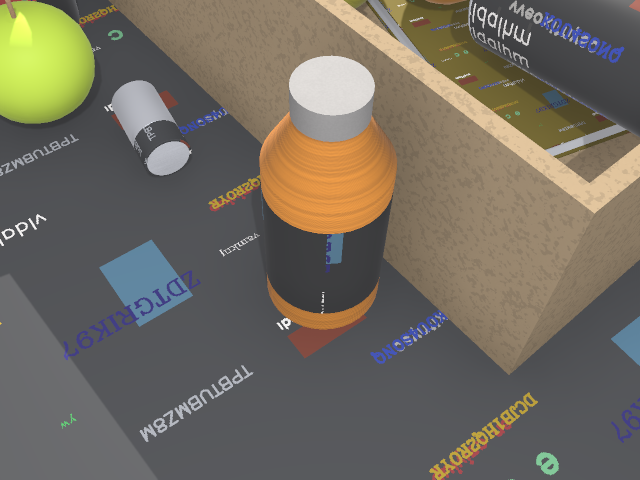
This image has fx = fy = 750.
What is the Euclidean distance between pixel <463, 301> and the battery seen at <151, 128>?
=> 18.1 cm
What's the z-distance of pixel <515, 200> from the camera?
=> 26.7 cm
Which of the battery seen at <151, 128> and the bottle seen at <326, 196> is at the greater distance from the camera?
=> the battery
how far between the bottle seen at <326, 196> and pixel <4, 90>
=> 20.3 cm
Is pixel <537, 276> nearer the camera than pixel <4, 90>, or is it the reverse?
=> pixel <537, 276>
